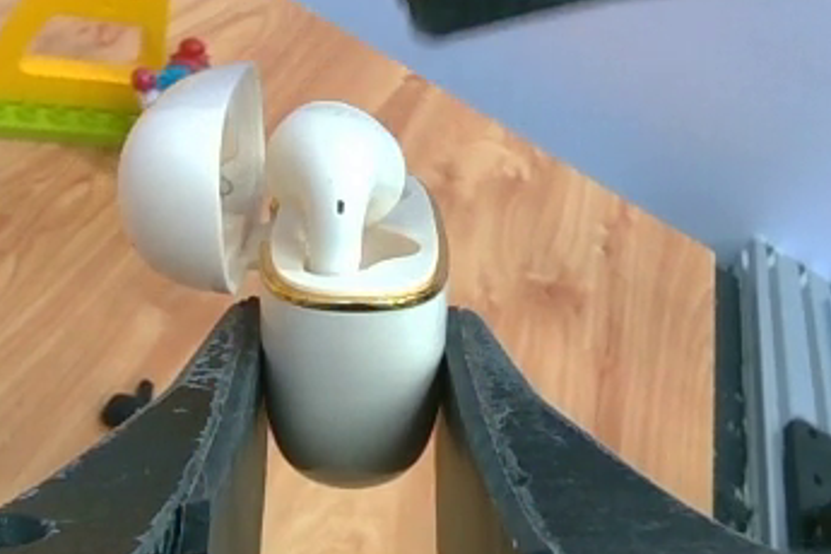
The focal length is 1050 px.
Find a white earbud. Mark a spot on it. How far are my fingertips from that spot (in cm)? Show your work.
Where the fingertips would meet: pixel (358, 327), depth ≈ 14.9 cm
White earbud: pixel (331, 157), depth ≈ 12.0 cm
Forward = object depth − fingertip depth = 12.0 − 14.9 = -2.9 cm
Right of the fingertips ≈ -0.3 cm
Down from the fingertips ≈ -2.3 cm
Total distance = √(forward² + right² + down²) = √((-2.9)² + (-0.3)² + (-2.3)²) = 3.7 cm
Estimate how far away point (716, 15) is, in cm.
74.4
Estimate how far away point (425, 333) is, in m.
0.116
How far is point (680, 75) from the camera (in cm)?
77.1
